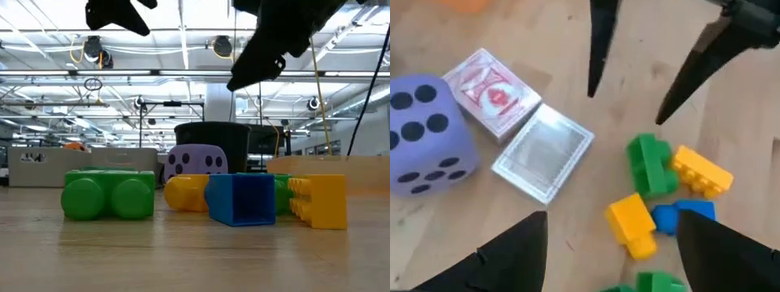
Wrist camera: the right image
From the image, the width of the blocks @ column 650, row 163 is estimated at 43 millimetres.
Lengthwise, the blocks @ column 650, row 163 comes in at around 67 millimetres.
